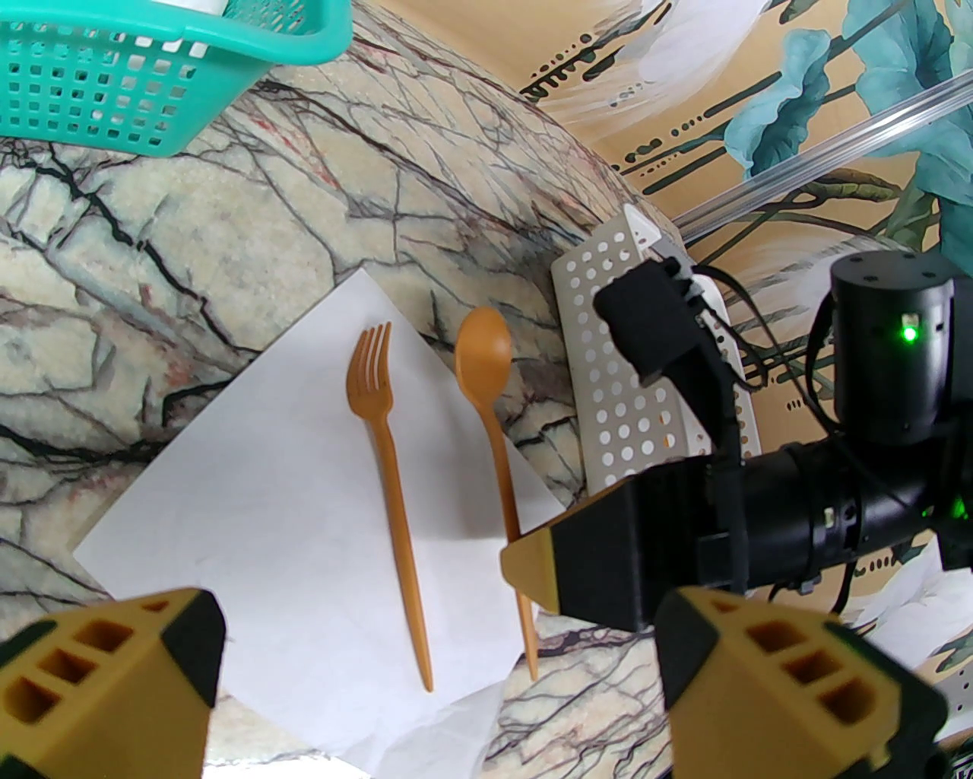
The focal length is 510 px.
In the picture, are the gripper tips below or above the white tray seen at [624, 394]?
below
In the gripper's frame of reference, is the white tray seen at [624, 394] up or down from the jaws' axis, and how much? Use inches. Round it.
down by 3 inches
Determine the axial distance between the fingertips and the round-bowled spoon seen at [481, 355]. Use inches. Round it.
roughly 5 inches
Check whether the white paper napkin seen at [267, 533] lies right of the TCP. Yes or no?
no
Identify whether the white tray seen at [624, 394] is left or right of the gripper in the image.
right
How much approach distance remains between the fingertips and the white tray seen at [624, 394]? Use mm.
roughly 211 millimetres
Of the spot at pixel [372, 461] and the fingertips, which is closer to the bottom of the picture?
the fingertips
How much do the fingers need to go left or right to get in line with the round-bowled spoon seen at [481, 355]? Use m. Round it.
right by 0.03 metres
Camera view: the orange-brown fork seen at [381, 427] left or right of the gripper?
left
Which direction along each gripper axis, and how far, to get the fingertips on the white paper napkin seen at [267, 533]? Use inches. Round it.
left by 2 inches, down by 2 inches and forward by 3 inches
